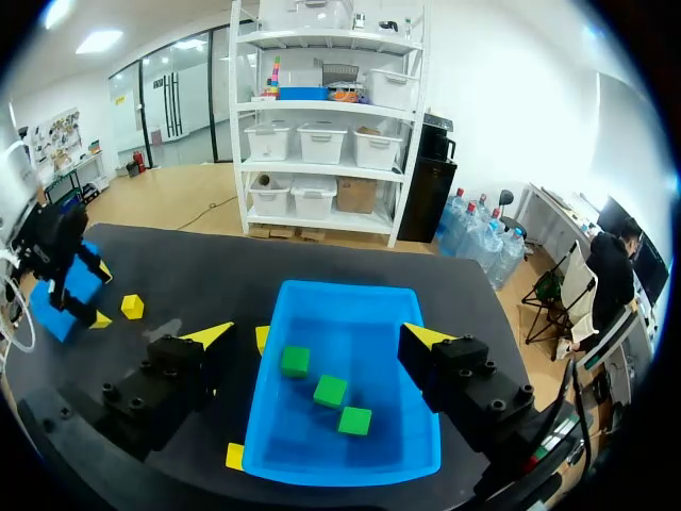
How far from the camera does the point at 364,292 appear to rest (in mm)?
269

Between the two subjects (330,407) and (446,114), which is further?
(446,114)

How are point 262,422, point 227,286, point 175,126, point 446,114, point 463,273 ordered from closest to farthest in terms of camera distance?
1. point 262,422
2. point 227,286
3. point 463,273
4. point 446,114
5. point 175,126

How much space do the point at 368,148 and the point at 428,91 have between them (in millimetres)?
735

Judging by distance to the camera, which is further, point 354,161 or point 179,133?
point 179,133

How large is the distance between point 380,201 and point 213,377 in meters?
1.899

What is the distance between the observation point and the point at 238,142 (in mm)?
1257

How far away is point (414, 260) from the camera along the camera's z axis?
43.1cm

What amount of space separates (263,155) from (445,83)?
1464 millimetres

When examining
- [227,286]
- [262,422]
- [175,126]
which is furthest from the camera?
[175,126]

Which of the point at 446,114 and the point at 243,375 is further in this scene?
the point at 446,114

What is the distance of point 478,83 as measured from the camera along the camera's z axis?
3.633ft

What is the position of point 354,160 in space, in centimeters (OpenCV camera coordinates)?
(18.3, -57.6, 138.7)

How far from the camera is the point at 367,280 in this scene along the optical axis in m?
0.383

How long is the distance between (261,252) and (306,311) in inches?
6.99

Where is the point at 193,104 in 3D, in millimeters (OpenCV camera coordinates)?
(-2005, -2156, 2420)

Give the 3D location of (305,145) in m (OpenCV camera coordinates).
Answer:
(-0.127, -0.629, 1.271)

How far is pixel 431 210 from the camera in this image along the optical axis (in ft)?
5.113

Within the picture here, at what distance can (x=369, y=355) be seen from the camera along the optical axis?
0.268 m

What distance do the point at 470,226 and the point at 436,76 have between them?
1149 mm

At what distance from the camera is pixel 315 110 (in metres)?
1.523

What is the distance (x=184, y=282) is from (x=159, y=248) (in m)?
0.150

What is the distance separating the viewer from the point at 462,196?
1.649 meters
